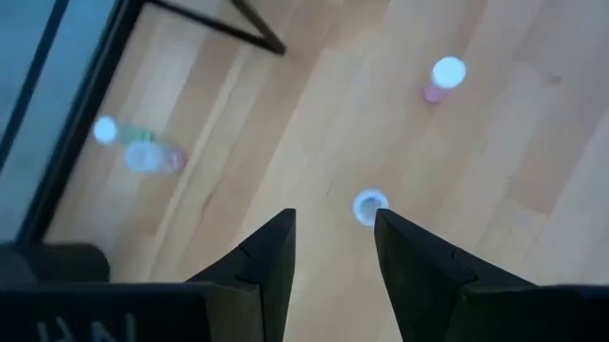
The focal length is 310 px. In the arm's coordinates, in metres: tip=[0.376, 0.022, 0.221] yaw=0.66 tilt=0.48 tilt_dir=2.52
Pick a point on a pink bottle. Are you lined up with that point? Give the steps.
Pink bottle: pixel (449, 70)
Spot straight below the gripper: (349, 213)
Error right in the picture ~ 0.091 m
Error up in the picture ~ 0.123 m
Picture right, in the arm's axes = (cos(yaw), sin(yaw)) = (cos(0.66), sin(0.66)) = (0.790, 0.613)
Picture up, in the arm's axes = (-sin(yaw), cos(yaw)) = (-0.613, 0.790)
Move = error right * picture right + error up * picture up = 0.091 * (0.790, 0.613) + 0.123 * (-0.613, 0.790) = (-0.004, 0.153) m
New position = tip + move = (0.376, 0.022) + (-0.004, 0.153) = (0.372, 0.175) m
Distance to move = sqrt((-0.004)**2 + 0.153**2) = 0.153 m
Lined up (within 0.02 m)? 0.153 >= 0.02, so no
